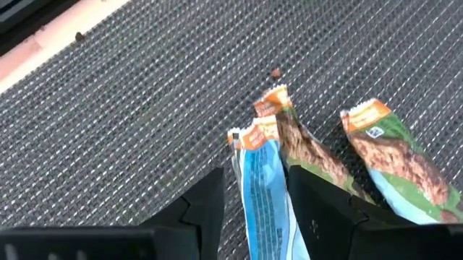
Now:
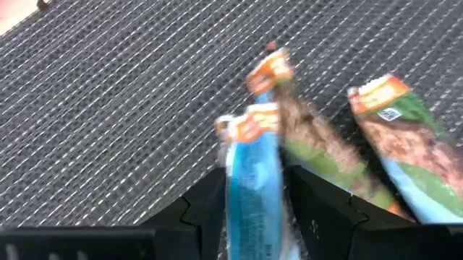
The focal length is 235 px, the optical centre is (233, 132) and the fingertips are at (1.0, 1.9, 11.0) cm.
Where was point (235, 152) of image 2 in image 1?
[244, 158]
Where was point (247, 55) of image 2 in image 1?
[255, 81]
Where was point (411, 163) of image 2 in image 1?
[392, 173]
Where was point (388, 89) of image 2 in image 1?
[373, 111]
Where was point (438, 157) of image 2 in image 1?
[414, 167]
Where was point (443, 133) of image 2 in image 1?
[418, 148]
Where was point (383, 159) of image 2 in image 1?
[369, 169]
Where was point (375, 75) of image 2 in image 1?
[363, 98]
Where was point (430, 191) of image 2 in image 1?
[408, 196]
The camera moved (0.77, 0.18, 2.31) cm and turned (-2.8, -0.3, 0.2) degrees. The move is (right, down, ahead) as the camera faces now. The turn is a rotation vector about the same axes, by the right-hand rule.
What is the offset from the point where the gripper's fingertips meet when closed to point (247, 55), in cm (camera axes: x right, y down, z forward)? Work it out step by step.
In image 1: (255, 81)
Lens distortion: small
With the camera's turn undone = (255, 81) rotated by (2.8, 0.3, -0.2) degrees = (256, 69)
Parallax in y = 69 − 55 = 14 px
Pixels from centre = 69 − 132 = -63 px
Depth = (focal length × move down − pixels from centre × move ahead) / parallax = (235 × 0.18 − (-63) × 2.31) / 14 = (42.3 − (-145.53)) / 14 = 187.83 / 14 = 13.4 cm
Right of the camera = (x − centre x) × depth / focal length = (247 − 233) × 13.4 / 235 = 0.8 cm
Down from the camera = (y − centre y) × depth / focal length = (55 − 132) × 13.4 / 235 = -4.4 cm
From the fingertips = (right, down, depth) − fingertips = (0.8, -4.4, 13.4) − (1.0, 1.9, 11.0) = (-0.2, -6.3, 2.4) cm
Is that point where the fingertips would close? no
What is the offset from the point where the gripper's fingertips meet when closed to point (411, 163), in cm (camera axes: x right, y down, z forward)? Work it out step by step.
In image 1: (392, 173)
Lens distortion: small, but there's too little parallax to triangulate reliably
Estimated depth ≈ 10.2 cm
Right of the camera ≈ 7.9 cm
Down from the camera ≈ 1.4 cm
From the fingertips = (right, down, depth) − fingertips = (7.9, 1.4, 10.2) − (1.0, 1.9, 11.0) = (6.9, -0.5, -0.8) cm
Is that point where the fingertips would close? no
